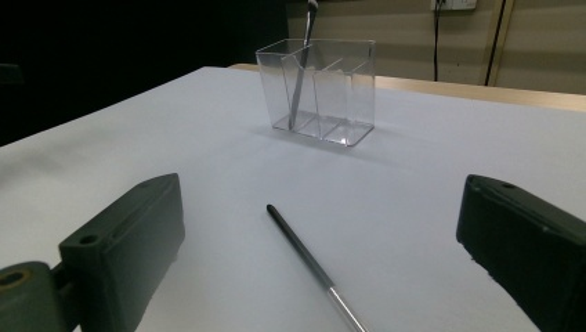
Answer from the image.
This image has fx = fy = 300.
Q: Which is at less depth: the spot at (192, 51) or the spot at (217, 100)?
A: The spot at (217, 100).
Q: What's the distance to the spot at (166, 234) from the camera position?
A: About 82 mm.
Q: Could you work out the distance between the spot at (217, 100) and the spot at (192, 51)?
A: About 630 mm.
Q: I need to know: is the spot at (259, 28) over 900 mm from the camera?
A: Yep.
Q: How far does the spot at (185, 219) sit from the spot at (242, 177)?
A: About 72 mm.
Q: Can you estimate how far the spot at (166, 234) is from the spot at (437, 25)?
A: About 1539 mm.
